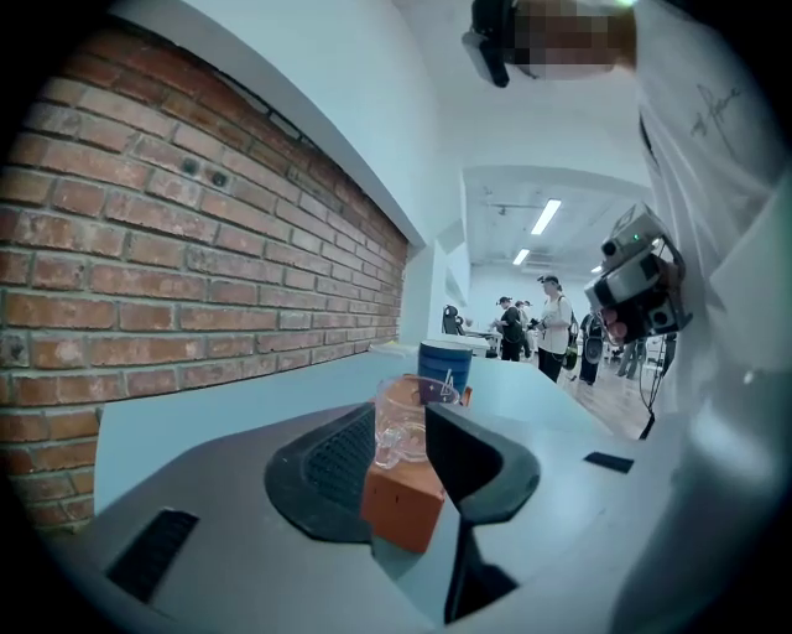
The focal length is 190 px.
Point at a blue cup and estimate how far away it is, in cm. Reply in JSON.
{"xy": [443, 362], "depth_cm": 22.5}
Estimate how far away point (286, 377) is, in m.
0.433
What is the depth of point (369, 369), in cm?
60.1
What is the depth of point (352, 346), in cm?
75.0
